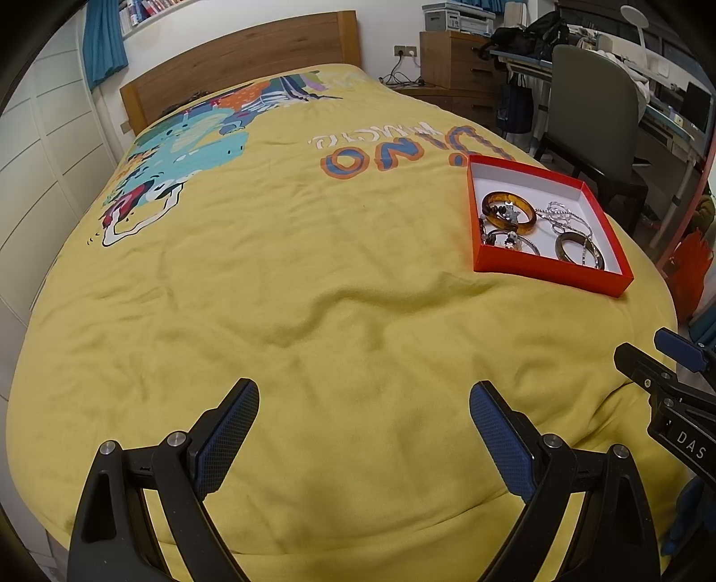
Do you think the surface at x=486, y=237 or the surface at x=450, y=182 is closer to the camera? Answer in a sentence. Of the surface at x=486, y=237 and the surface at x=450, y=182, the shallower in depth is the surface at x=486, y=237.
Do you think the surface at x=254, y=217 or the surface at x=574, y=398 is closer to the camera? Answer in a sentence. Of the surface at x=254, y=217 and the surface at x=574, y=398, the shallower in depth is the surface at x=574, y=398.
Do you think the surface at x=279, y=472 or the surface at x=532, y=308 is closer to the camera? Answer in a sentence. Of the surface at x=279, y=472 and the surface at x=532, y=308, the shallower in depth is the surface at x=279, y=472.
